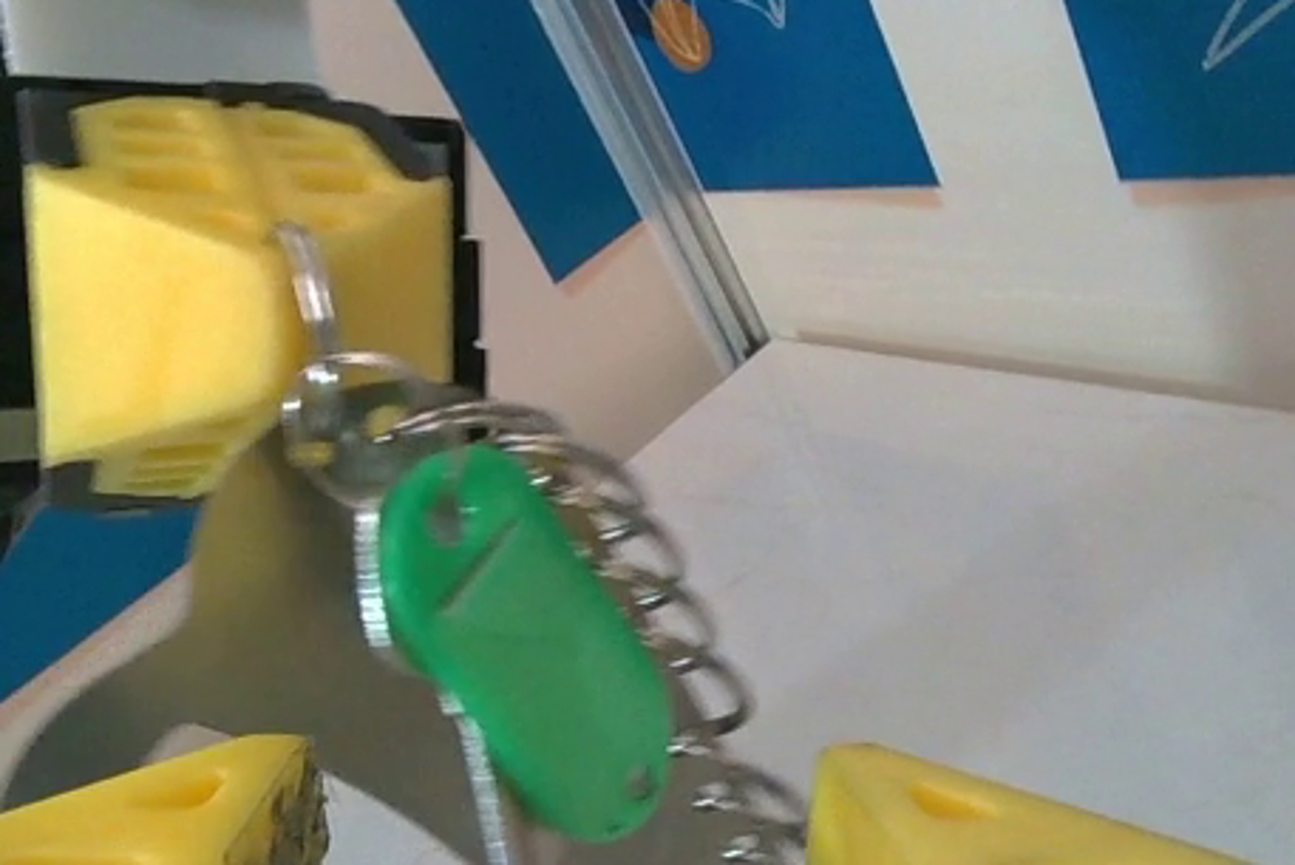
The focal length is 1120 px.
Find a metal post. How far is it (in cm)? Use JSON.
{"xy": [587, 26], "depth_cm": 86.4}
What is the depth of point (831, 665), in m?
0.587
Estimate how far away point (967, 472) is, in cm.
66.6
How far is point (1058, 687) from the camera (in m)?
0.505
